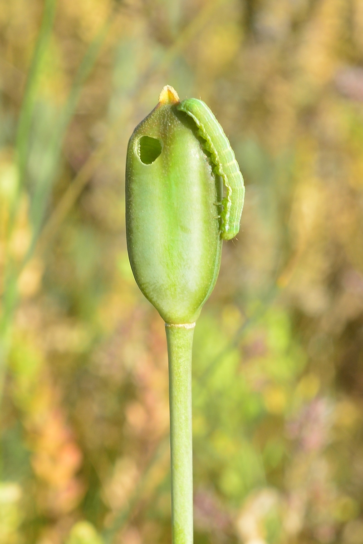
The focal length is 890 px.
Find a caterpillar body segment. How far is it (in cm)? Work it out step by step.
Position in the image: (220, 163)
Edge pixels: (196, 98), (237, 232)
Span in the image = √((237 − 196)² + (232 − 98)²) = 140 px
True span ≈ 2.6 cm
Distance = focal length × true span / span in the image = 890 × 2.6 / 140 = 16.5 cm
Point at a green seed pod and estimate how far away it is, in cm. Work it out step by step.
Position in the image: (173, 211)
Edge pixels: (165, 87), (179, 323)
Span in the image = √((179 − 165)² + (323 − 87)²) = 236 px
True span ≈ 4.1 cm
Distance = focal length × true span / span in the image = 890 × 4.1 / 236 = 15.5 cm
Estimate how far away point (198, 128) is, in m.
0.152
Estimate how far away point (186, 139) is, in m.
0.151
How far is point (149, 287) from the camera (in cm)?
15.9
